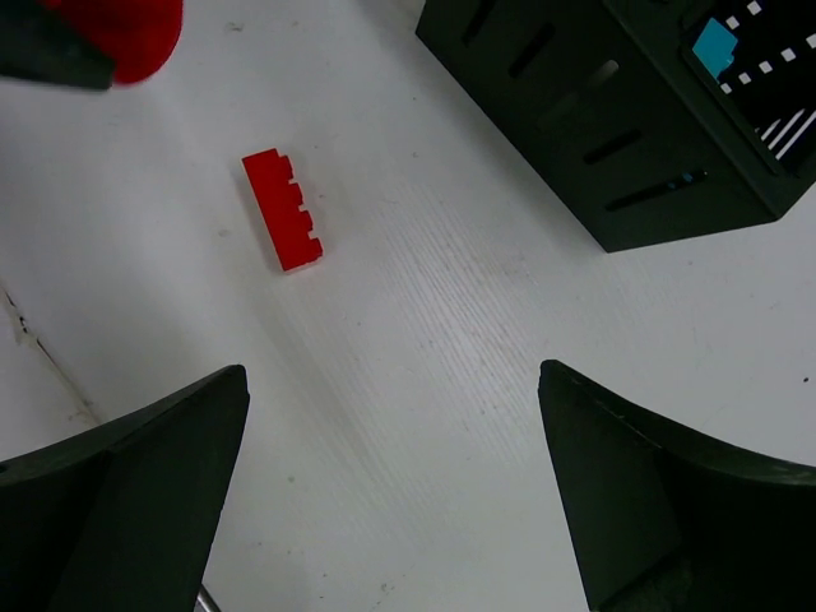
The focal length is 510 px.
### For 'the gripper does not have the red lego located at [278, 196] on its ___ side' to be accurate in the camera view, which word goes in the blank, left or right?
right

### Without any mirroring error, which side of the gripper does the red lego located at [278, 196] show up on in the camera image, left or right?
left

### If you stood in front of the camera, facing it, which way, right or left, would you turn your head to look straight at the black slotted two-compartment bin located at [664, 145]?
left

